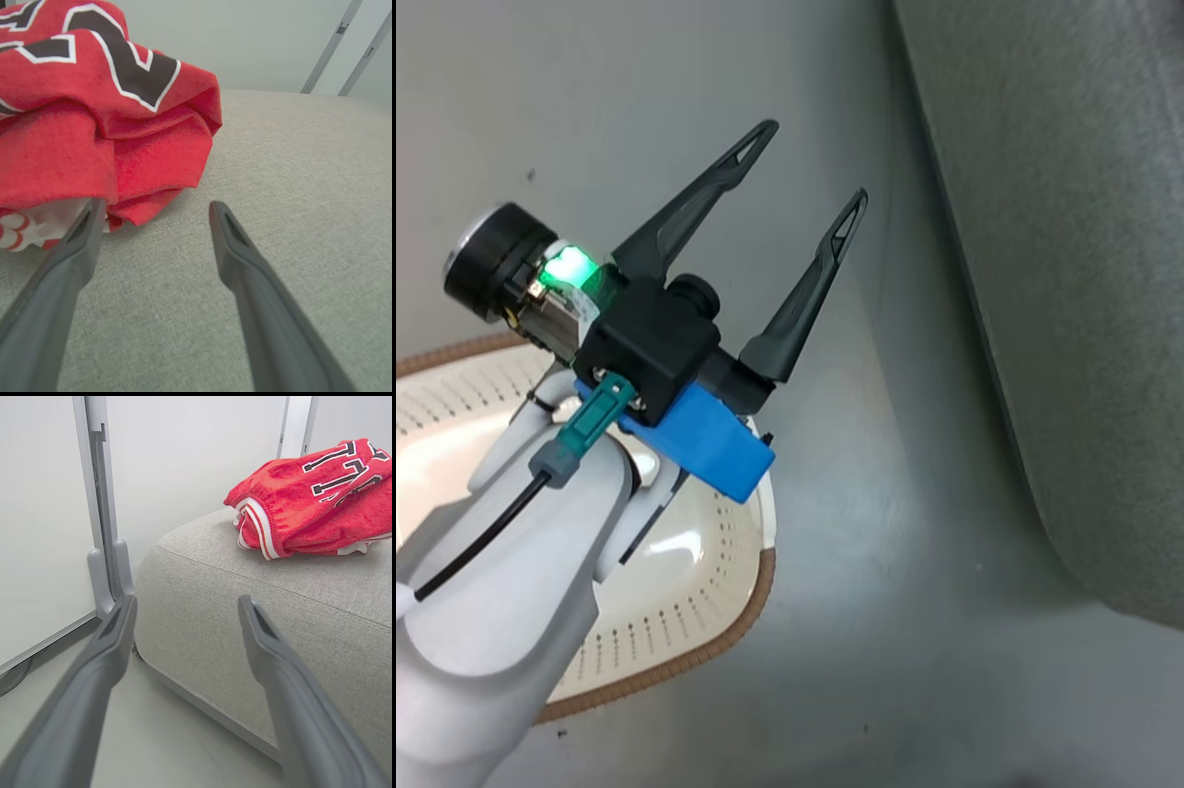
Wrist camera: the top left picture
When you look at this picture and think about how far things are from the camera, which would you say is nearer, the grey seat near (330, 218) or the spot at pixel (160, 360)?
The spot at pixel (160, 360)
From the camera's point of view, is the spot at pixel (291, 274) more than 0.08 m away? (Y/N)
Y
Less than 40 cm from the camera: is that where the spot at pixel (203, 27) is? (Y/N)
N
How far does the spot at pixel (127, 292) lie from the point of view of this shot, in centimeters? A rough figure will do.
14 cm
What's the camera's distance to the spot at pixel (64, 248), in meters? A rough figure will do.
0.07 m
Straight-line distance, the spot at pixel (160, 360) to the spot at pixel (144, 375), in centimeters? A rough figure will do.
1 cm
